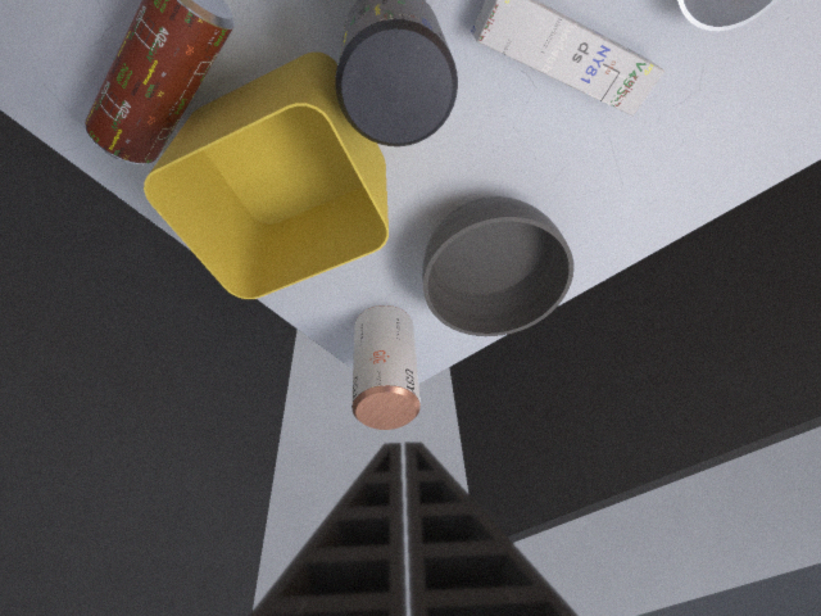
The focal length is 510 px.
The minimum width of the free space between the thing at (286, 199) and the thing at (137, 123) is 0.4 centimetres.
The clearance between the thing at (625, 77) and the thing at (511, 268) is 9.9 centimetres.
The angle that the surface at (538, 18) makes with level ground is 0 degrees.
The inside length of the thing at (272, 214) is 13.5 centimetres.
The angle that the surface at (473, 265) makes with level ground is 0 degrees.
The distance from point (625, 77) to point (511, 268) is 20.4 centimetres.
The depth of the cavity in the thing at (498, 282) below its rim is 5.2 centimetres.
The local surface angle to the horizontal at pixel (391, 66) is 0 degrees.
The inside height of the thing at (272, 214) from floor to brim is 10.9 centimetres.
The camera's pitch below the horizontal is 49 degrees.
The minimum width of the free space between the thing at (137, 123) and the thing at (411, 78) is 7.4 centimetres.
